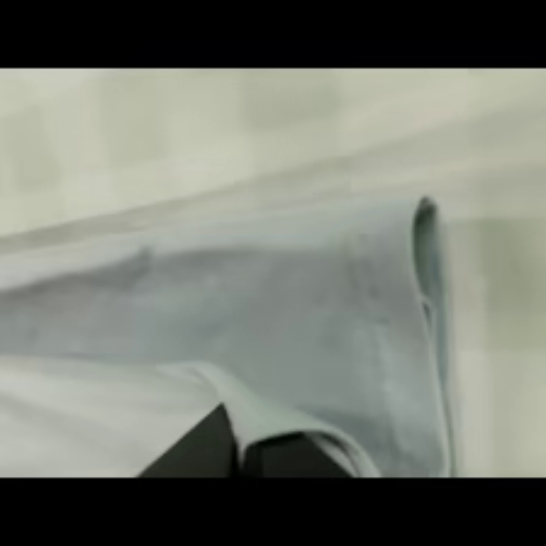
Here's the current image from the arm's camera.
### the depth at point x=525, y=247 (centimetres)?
17cm.

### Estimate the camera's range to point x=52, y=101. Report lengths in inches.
11in.

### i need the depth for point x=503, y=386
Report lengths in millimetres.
182mm.

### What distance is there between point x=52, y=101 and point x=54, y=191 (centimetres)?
5cm.

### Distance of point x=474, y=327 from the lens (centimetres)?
18cm.

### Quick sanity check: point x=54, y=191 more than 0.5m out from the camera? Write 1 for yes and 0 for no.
0

